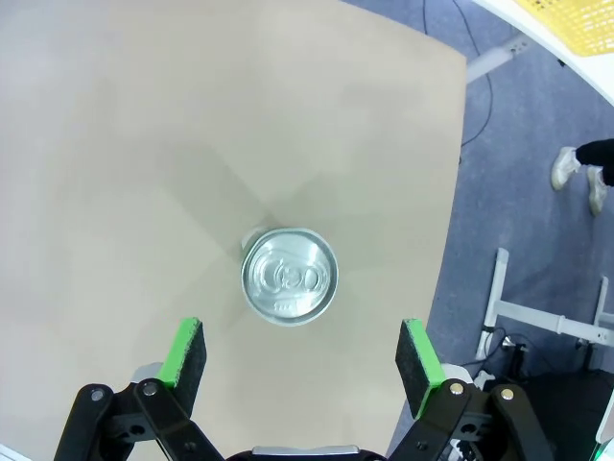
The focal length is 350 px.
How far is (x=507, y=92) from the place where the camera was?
54.66 inches

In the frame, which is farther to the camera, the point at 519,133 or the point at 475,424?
the point at 519,133

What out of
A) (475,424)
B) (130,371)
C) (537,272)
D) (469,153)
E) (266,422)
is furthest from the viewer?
(537,272)

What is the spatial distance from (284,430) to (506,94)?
5.559 feet

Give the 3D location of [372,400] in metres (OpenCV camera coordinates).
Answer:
(0.070, 0.177, 0.344)

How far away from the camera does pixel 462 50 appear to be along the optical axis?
1.34m

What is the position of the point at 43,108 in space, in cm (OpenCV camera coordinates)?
(-27.6, -13.5, 27.1)

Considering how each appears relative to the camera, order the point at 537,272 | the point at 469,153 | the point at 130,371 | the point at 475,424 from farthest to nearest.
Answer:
the point at 537,272, the point at 469,153, the point at 130,371, the point at 475,424

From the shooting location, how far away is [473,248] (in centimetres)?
135.1

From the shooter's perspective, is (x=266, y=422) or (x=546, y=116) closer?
(x=266, y=422)

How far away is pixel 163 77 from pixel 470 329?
4.788 feet

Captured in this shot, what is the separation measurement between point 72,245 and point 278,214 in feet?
0.67

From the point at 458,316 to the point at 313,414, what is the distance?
1196mm

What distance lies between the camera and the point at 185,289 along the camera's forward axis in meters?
0.30

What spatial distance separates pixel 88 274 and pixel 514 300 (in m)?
1.64

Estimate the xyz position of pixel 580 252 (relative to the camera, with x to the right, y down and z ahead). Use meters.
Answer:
(1.510, 0.081, 1.507)

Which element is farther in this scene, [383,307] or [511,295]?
[511,295]

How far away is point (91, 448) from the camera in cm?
6.3

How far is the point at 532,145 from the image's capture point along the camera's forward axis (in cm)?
141.6

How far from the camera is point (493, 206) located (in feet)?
4.49

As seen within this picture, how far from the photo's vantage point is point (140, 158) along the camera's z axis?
29.5 cm

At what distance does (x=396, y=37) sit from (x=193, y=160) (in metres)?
0.26

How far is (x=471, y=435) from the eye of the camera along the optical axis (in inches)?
3.43
